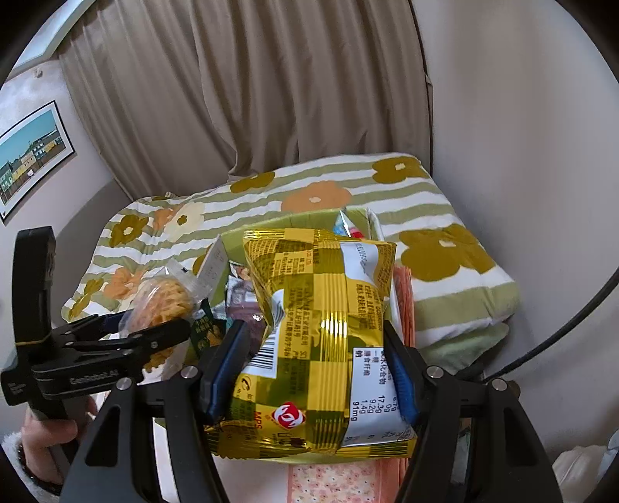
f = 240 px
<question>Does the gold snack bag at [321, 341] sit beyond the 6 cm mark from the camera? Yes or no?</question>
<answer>yes</answer>
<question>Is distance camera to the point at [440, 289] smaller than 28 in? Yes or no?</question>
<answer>yes</answer>
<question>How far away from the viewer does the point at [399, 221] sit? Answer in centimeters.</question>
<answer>72.8</answer>
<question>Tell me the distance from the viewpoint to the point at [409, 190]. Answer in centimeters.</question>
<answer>83.2</answer>
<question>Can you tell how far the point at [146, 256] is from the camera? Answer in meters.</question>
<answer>1.027</answer>
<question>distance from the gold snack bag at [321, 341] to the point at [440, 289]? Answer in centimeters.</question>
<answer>48.7</answer>
